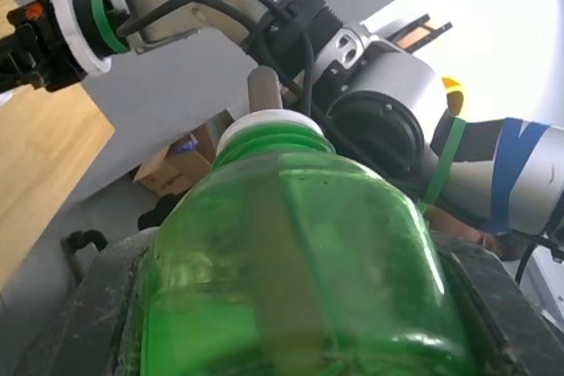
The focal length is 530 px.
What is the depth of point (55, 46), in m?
0.347
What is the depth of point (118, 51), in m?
0.355
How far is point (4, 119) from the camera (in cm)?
44.4
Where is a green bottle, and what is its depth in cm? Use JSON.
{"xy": [306, 335], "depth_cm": 5.8}
